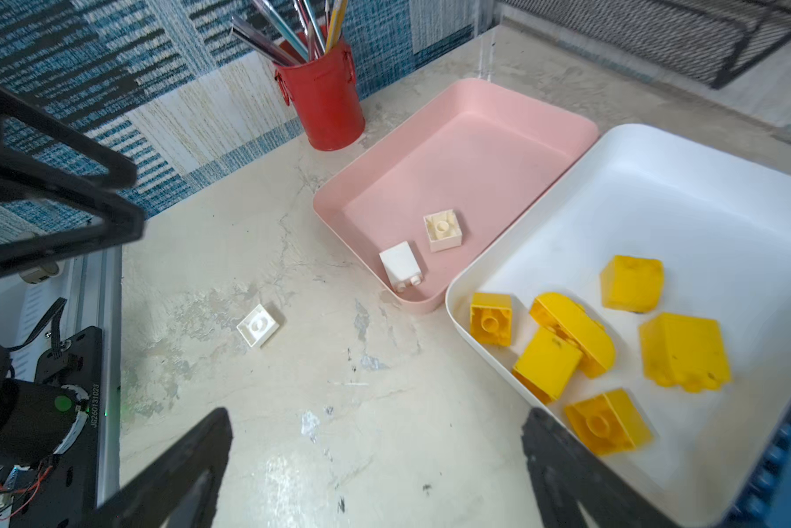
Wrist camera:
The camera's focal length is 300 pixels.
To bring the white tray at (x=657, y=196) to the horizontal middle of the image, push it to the left.
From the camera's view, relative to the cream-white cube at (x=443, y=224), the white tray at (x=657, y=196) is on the right.
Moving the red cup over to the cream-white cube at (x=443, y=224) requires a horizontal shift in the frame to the right.
